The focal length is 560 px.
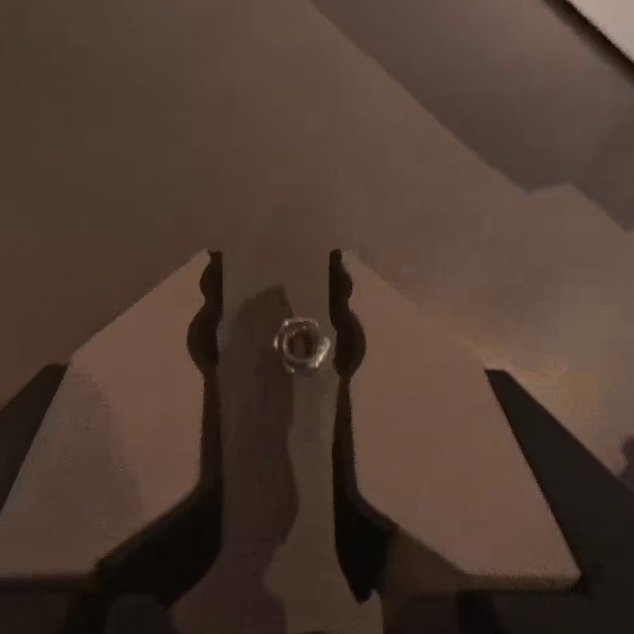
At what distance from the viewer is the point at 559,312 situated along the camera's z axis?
0.197 metres

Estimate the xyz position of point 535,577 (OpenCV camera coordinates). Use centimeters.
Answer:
(2.5, 3.0, 6.6)

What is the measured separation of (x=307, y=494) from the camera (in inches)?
6.84

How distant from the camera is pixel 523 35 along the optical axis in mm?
221

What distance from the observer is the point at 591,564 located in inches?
2.67

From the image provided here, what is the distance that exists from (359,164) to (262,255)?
0.049m

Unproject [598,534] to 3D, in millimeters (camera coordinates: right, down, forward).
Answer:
(34, 26, 71)

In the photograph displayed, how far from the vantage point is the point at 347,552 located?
79mm

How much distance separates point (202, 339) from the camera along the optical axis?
10.4 centimetres

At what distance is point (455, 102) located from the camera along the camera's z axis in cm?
21.1

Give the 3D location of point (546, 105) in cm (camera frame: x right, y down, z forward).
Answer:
(8.5, -8.0, 21.5)

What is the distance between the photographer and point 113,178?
18.9 cm

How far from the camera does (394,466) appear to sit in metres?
0.078
